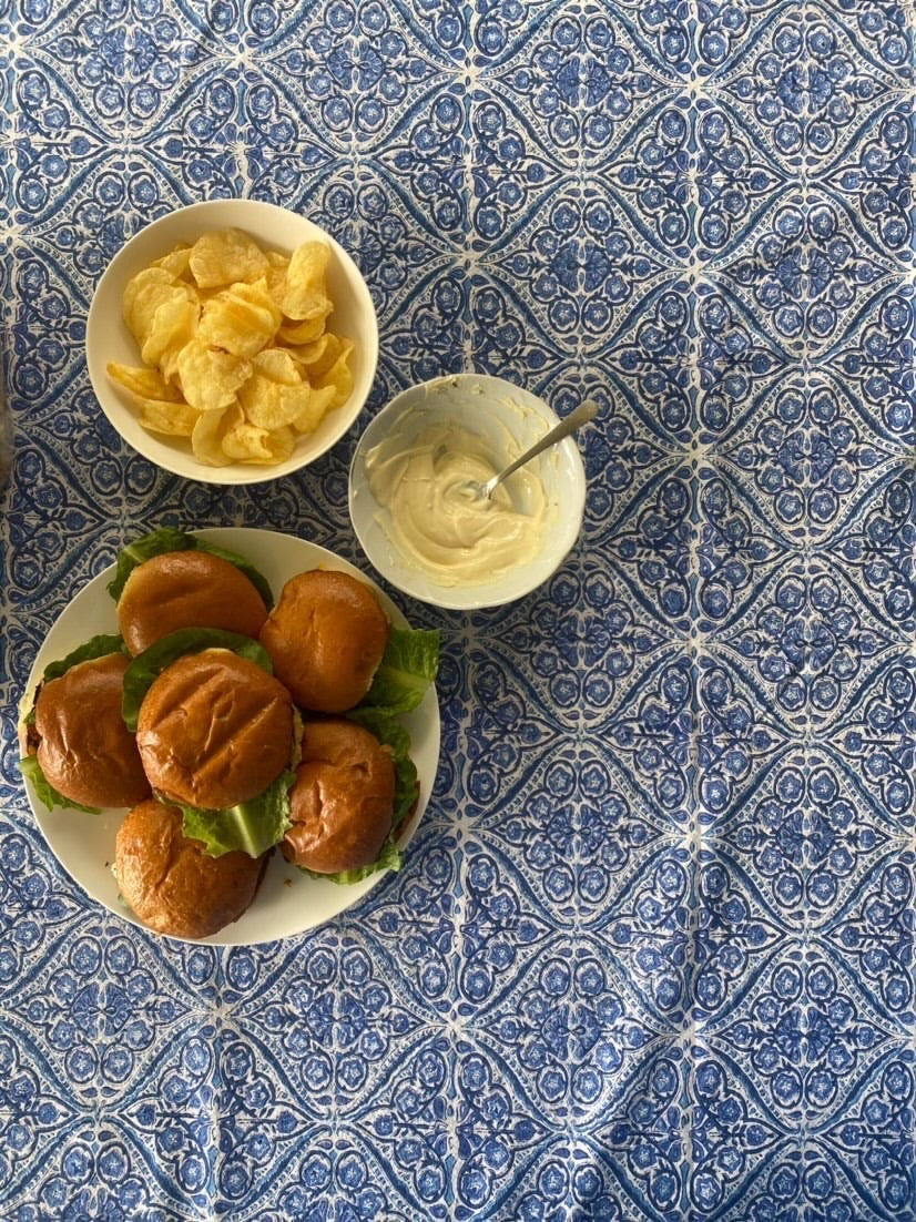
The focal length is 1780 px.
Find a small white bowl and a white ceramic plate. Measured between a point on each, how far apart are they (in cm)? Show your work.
Small white bowl: at (128, 354), depth ≈ 114.7 cm
White ceramic plate: at (281, 878), depth ≈ 115.4 cm
Gap across the image ≈ 35.3 cm
Depth gap = 115.4 - 114.7 = 0.7 cm
Distance = √(gap across the image² + depth gap²) = √(35.3² + 0.7²) = 35.3 cm
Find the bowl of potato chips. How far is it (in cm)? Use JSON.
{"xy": [232, 342], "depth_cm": 111.3}
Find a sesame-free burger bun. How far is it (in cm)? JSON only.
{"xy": [339, 798], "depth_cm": 108.2}
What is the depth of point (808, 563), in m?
1.230
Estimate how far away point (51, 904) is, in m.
1.196
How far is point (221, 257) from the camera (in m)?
1.145
